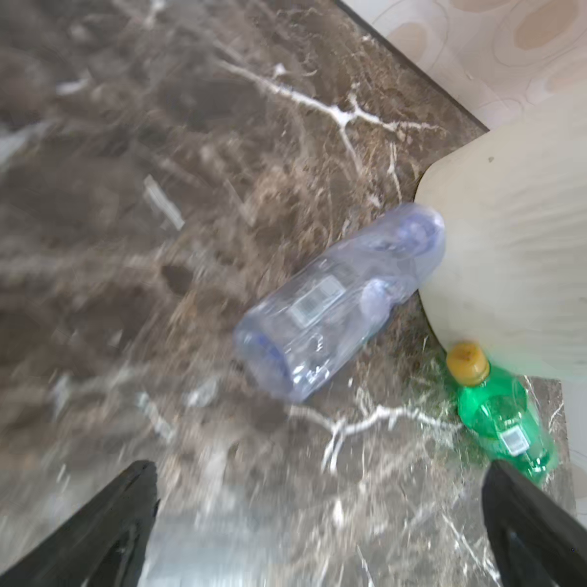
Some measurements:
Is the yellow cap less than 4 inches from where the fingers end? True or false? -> false
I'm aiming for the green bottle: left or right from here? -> Right, as far as I can tell.
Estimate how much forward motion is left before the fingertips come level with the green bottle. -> Around 6 inches to go.
